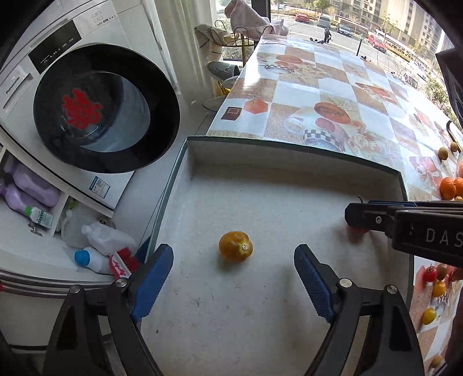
- range the yellow tomato near (235, 246) to the box near (289, 162): 3.4 inches
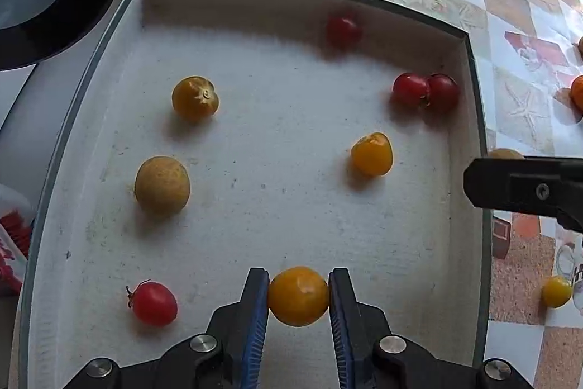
- range the yellow tomato near (556, 292) to the orange fruit near (299, 295): 7.3 inches
